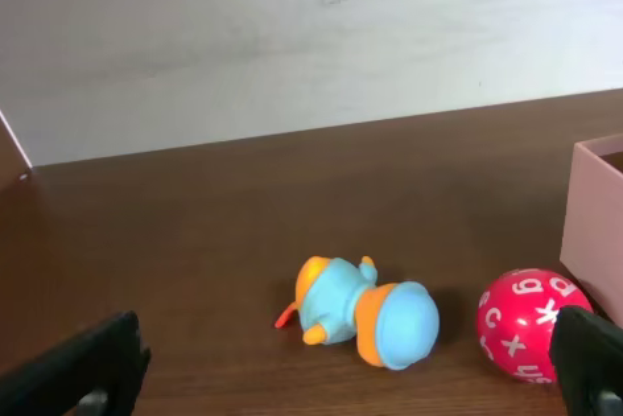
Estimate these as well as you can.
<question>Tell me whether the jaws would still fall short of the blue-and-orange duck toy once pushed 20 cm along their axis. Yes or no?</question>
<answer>No.</answer>
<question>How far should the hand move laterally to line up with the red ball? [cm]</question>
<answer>9.5 cm right.</answer>
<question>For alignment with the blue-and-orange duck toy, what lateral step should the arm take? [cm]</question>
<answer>2.0 cm right.</answer>
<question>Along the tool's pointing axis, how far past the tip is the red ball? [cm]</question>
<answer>11.4 cm.</answer>
